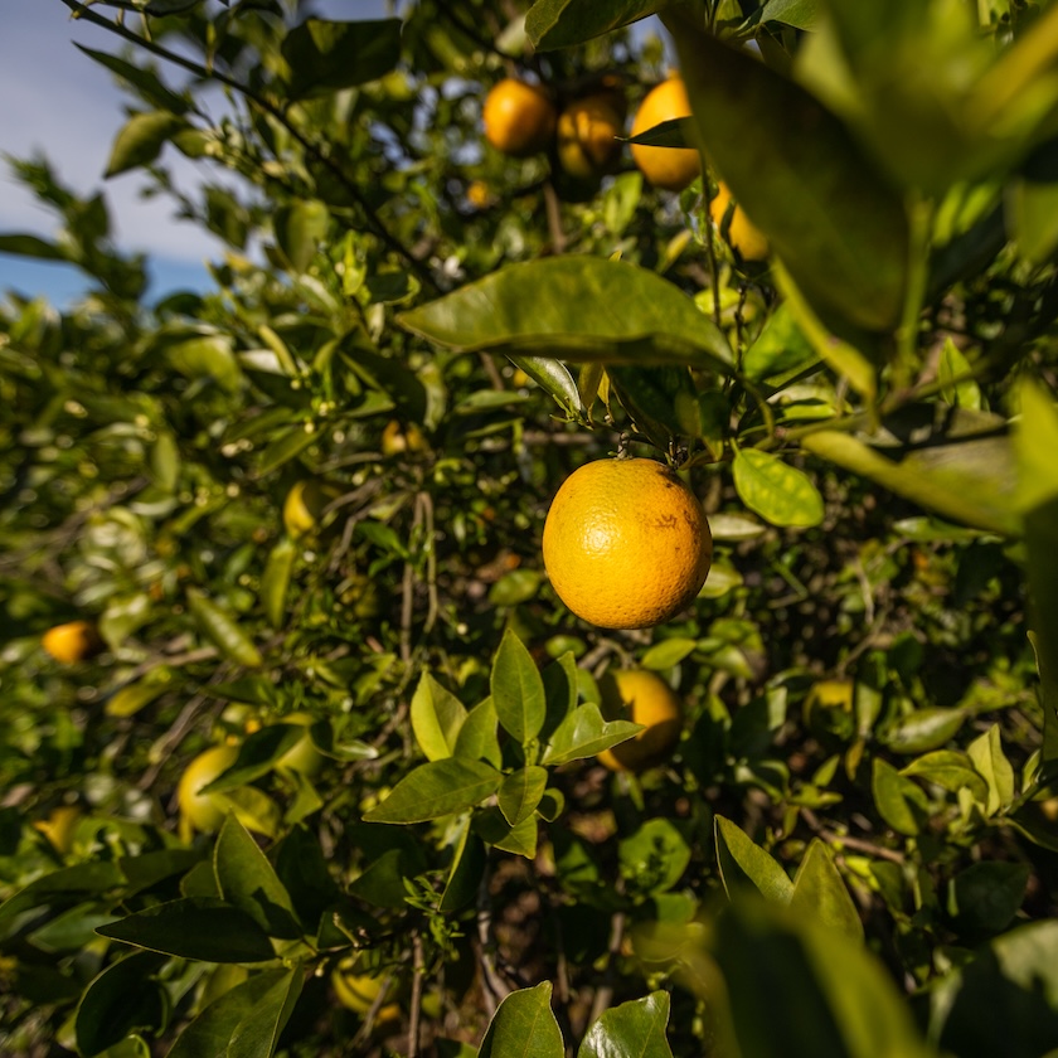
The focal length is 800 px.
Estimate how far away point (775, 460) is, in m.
0.328
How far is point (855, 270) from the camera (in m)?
0.204
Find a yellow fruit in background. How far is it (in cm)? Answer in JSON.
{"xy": [626, 543], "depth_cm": 34.5}
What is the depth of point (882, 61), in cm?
16.4
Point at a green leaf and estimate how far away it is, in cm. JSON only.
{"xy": [574, 316], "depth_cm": 24.0}
